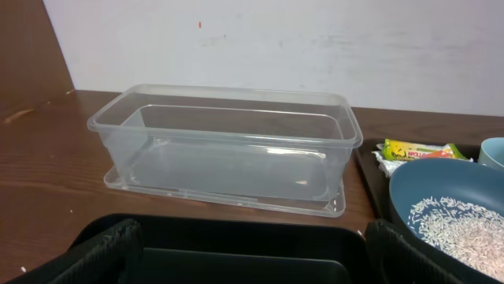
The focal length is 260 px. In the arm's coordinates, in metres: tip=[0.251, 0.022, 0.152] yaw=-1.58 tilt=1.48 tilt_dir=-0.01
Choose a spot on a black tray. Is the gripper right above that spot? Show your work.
Black tray: at (375, 178)
Spot straight below the gripper: below the image
Gap right in the image ≈ 0.179 m
Gap up in the image ≈ 0.223 m
Image right, in the arm's axes = (cos(yaw), sin(yaw)) = (cos(-1.58), sin(-1.58)) = (-0.009, -1.000)
Image up, in the arm's axes = (-sin(yaw), cos(yaw)) = (1.000, -0.009)
Move = gap right × image right + gap up × image up = 0.179 × (-0.009, -1.000) + 0.223 × (1.000, -0.009) = (0.221, -0.181) m
New position = tip + move = (0.251, 0.022) + (0.221, -0.181) = (0.472, -0.159) m
Length of the move = √(0.221² + (-0.181)²) = 0.286 m
Lined up (within 0.02 m)? 0.286 ≥ 0.02, so no
